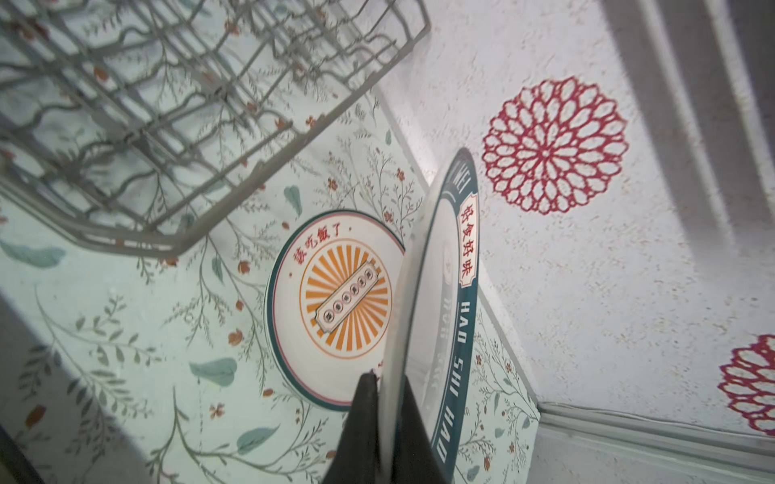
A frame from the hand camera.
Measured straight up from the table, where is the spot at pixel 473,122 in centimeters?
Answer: 9.3
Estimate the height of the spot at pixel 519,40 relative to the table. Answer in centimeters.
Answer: 18.4
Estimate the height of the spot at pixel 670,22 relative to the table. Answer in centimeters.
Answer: 30.0
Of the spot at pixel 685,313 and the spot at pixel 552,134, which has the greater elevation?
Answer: spot at pixel 685,313
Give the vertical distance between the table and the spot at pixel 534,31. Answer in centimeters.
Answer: 20.1
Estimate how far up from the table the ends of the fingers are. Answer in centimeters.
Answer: 18.4
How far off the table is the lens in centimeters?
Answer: 26.5
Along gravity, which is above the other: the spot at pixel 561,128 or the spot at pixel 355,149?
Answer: spot at pixel 561,128
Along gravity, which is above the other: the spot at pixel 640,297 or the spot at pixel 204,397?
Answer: spot at pixel 640,297
